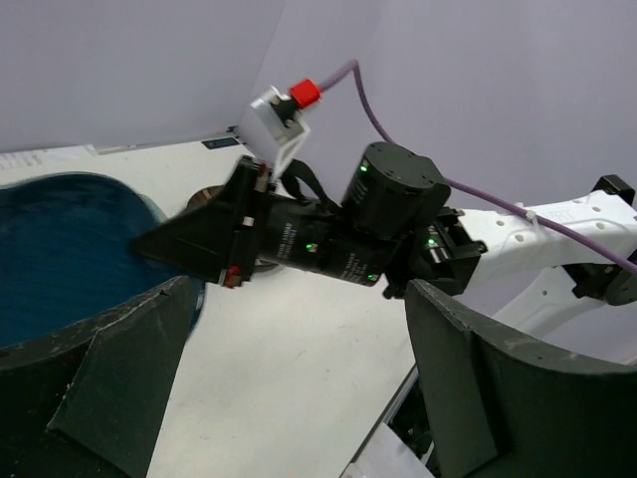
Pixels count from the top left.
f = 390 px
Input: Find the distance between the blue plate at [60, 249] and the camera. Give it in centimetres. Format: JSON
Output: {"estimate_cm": 28.3}
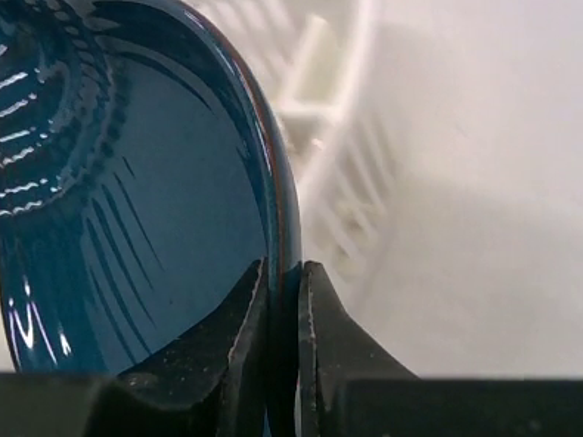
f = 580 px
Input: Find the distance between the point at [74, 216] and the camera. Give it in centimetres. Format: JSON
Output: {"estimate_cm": 20.1}
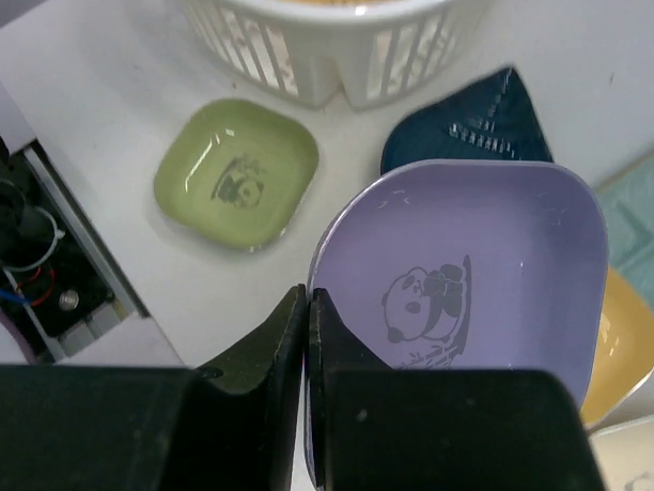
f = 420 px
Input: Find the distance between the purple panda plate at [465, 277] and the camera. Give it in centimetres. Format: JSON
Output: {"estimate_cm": 17.8}
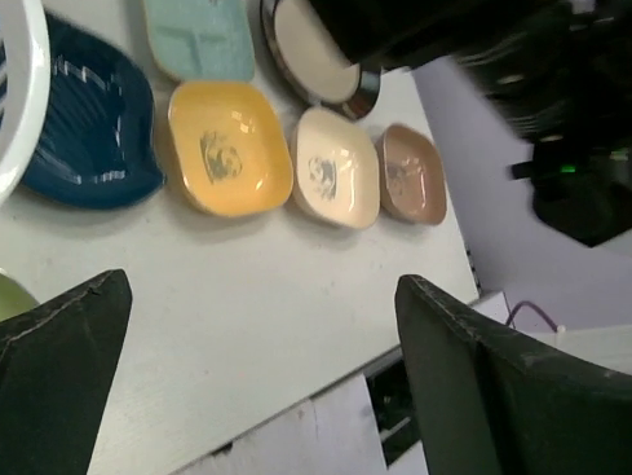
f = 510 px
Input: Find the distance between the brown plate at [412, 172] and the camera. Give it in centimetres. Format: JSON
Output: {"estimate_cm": 79.9}
